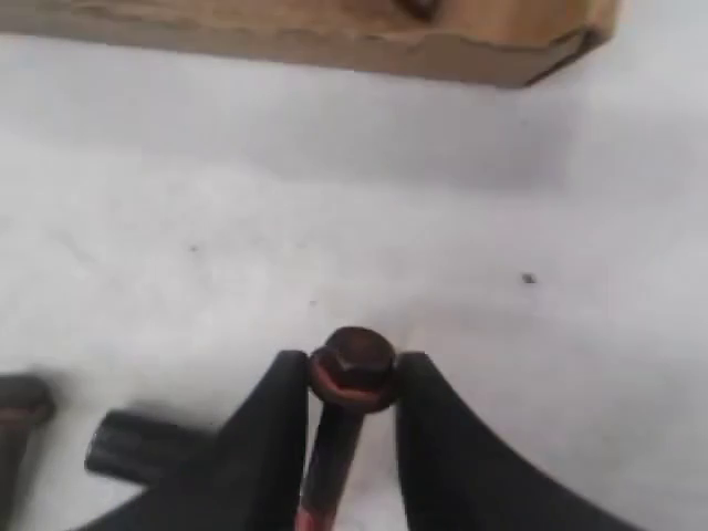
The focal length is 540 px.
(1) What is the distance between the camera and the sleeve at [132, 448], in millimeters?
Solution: Around 149 mm.
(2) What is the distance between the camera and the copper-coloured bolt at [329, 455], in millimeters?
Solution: Around 118 mm.
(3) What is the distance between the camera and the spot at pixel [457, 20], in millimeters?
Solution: Around 160 mm.
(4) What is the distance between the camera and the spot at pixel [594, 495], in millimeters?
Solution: Around 173 mm.
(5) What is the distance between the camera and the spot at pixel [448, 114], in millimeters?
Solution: Around 165 mm.
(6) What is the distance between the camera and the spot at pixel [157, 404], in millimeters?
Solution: Around 165 mm.
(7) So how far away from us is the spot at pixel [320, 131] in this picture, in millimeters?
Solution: Close to 164 mm.
